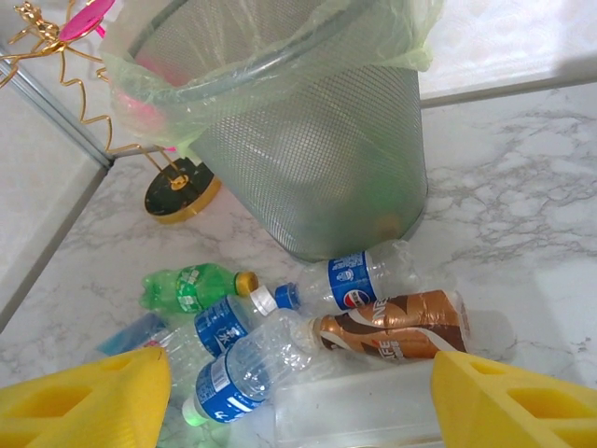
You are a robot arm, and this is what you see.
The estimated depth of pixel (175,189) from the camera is 65 cm.
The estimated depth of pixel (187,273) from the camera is 46 cm.
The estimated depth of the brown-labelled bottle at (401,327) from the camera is 32 cm.
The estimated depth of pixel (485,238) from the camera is 40 cm.
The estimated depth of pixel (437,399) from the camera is 9 cm.
